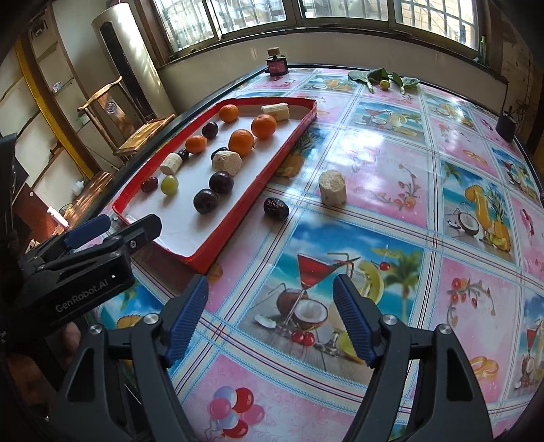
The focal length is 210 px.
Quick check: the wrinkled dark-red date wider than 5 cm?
No

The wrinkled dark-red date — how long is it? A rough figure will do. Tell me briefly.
I make the wrinkled dark-red date about 3 cm.

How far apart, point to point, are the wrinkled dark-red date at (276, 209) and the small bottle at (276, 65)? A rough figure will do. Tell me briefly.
It's about 52 cm.

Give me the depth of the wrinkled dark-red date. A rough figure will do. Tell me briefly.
Roughly 19 cm from the viewpoint.

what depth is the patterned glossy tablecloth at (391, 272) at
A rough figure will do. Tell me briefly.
The depth is 15 cm.

